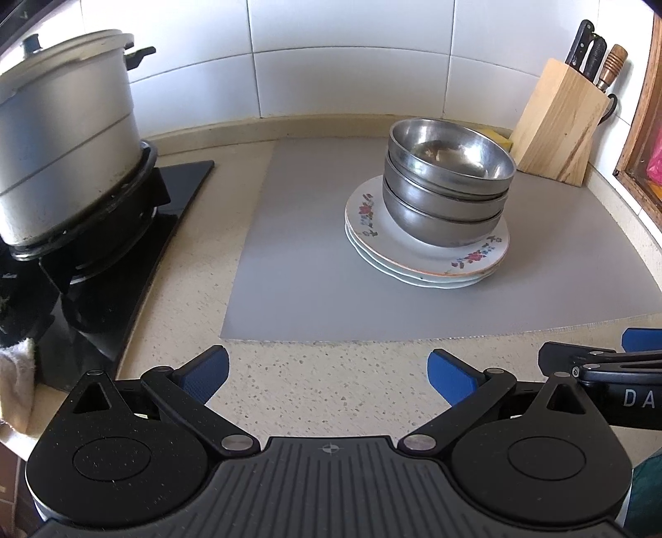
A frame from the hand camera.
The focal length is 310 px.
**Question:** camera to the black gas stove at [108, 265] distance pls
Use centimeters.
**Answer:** It's roughly 30.0 centimetres from the lens.

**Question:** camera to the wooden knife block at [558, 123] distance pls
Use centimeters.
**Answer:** It's roughly 34.4 centimetres from the lens.

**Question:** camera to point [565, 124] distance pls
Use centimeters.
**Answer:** It's roughly 34.0 centimetres from the lens.

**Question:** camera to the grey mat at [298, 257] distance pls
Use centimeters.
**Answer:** It's roughly 30.8 centimetres from the lens.

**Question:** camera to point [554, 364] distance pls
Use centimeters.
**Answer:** It's roughly 12.0 centimetres from the lens.

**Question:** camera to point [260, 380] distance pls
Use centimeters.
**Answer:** It's roughly 22.3 centimetres from the lens.

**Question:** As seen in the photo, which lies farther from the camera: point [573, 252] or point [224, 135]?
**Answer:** The farther one is point [224, 135].

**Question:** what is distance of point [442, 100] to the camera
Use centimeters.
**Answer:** It's about 44.7 centimetres away.

